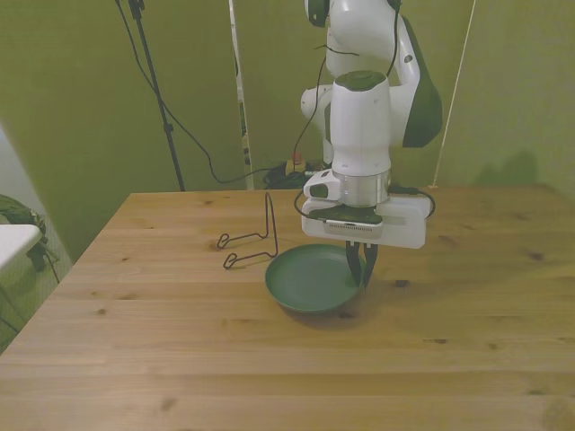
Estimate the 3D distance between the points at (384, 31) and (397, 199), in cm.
30.1
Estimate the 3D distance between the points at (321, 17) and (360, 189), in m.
0.491
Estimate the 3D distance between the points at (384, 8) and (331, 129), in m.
0.283
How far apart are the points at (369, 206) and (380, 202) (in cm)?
1.9
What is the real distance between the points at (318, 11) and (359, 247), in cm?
52.9
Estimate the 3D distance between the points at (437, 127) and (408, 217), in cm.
14.7
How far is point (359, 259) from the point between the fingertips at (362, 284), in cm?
5.1
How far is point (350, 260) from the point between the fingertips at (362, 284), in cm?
5.8
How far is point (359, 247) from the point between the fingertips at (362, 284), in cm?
7.6
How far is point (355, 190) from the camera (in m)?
0.495
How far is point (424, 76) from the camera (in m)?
0.543
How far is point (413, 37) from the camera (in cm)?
58.0
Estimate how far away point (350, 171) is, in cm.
48.6
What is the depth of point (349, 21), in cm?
61.2
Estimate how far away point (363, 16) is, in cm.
60.1
